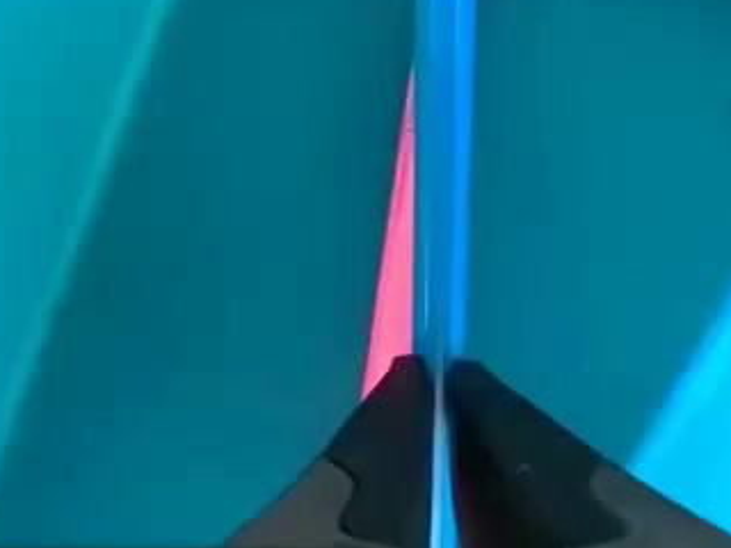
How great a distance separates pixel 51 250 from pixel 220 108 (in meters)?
0.038

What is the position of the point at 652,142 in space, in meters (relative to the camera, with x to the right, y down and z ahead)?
(0.045, -0.021, 0.116)

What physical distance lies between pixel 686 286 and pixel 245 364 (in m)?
0.075

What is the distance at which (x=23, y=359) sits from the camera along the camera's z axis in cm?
12.9

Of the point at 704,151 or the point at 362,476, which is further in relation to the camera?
the point at 704,151

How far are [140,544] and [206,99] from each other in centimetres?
8.2

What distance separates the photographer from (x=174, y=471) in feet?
0.437

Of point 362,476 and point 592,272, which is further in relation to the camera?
point 592,272

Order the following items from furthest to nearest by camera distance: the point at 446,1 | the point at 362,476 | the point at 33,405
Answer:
the point at 33,405 → the point at 446,1 → the point at 362,476

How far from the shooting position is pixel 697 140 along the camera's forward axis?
116mm

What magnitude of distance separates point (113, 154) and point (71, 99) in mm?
11

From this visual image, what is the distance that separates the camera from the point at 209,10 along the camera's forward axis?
113 mm

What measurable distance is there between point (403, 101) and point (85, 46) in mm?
50

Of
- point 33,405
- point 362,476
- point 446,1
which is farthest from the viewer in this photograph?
point 33,405

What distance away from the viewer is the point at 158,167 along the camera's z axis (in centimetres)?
12.0

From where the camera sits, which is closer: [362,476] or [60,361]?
[362,476]

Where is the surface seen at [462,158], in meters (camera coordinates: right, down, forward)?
(0.015, -0.018, 0.117)

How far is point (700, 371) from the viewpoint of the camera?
0.126m

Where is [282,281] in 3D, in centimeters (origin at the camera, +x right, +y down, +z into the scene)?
(-1.4, 0.1, 12.4)

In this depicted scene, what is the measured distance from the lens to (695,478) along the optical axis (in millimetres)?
131

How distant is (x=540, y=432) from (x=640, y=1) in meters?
0.070

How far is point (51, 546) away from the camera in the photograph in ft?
0.452

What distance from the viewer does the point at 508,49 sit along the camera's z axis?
113mm
